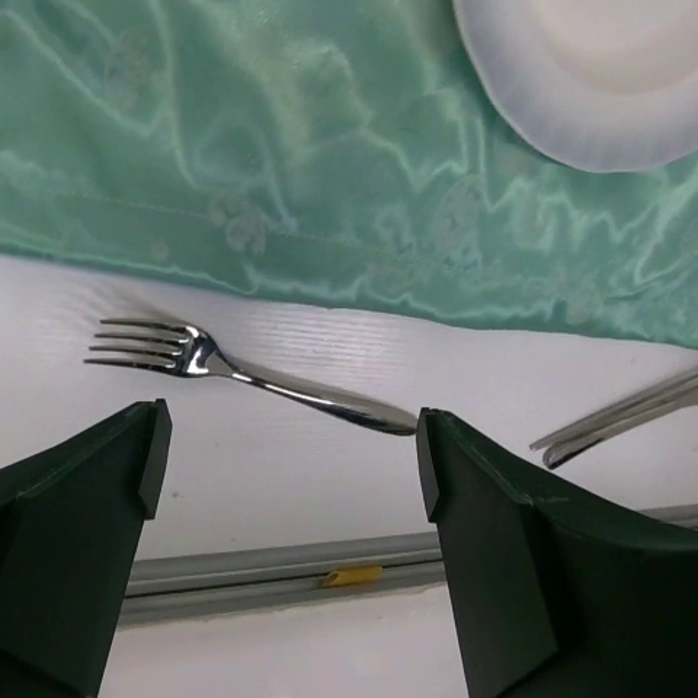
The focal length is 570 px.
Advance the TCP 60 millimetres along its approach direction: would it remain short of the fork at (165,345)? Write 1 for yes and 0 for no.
1
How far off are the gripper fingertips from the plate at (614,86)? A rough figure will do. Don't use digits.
two hundred fifteen millimetres
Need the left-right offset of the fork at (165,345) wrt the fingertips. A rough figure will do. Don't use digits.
sixty-one millimetres to the left
